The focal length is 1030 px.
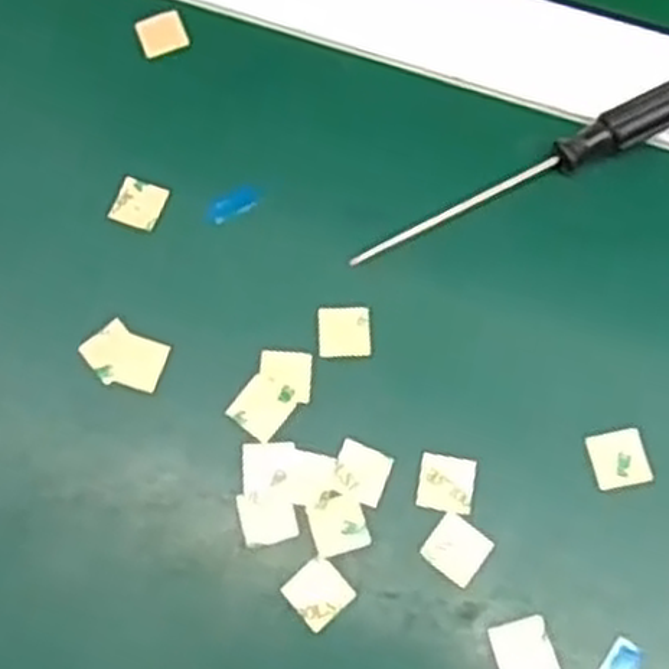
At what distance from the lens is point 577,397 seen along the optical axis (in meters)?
0.314

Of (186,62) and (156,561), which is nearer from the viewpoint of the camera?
(156,561)

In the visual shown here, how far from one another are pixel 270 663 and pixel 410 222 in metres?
0.138

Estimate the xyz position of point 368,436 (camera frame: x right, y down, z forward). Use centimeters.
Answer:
(1.0, 2.9, 31.1)

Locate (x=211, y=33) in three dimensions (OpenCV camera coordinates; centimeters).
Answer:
(-4.3, -10.5, 35.0)

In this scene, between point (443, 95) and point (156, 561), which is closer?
point (156, 561)

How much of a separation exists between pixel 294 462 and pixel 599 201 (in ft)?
0.409

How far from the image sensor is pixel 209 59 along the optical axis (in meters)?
0.347

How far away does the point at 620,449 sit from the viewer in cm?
31.0

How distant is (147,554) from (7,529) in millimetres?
41

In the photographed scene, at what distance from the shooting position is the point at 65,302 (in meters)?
0.320

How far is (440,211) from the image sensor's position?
13.09 inches

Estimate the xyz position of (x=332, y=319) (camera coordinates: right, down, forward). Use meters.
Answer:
(-0.001, -0.005, 0.321)

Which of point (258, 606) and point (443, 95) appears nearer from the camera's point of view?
point (258, 606)

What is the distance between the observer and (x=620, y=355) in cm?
31.7

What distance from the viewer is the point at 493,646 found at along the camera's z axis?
295mm

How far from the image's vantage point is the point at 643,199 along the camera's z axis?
1.069 feet

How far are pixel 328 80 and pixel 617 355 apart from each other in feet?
0.424

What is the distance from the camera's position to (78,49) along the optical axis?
348 mm

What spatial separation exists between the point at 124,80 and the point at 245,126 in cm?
4.6

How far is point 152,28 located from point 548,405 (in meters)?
0.182
